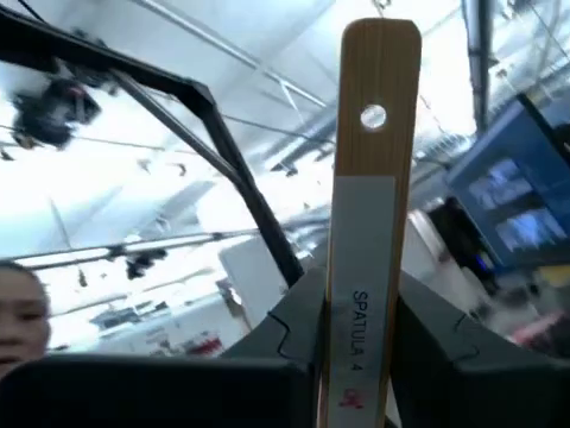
What's the depth of point (93, 131) in this frame? Answer: around 2.98 metres
Quick one: how much further out is point (165, 282) than point (460, 36)? Answer: around 1.09 metres
Tell me: point (341, 258) or point (177, 287), which is nearer the camera? Answer: point (341, 258)
Compute the depth of point (207, 234) in camera coordinates. Answer: around 4.51 metres
